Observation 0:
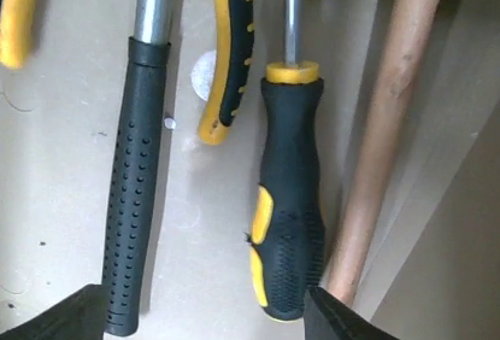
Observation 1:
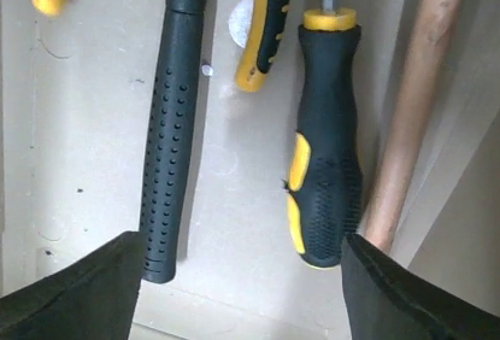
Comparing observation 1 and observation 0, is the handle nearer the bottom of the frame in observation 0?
Yes
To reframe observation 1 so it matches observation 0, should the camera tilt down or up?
Up
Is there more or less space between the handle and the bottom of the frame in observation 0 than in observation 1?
Less
